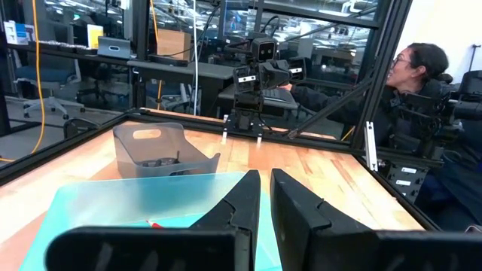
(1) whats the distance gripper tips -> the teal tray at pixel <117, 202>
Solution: 0.285 m
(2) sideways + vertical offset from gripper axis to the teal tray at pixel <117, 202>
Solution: left 0.178 m, then down 0.136 m
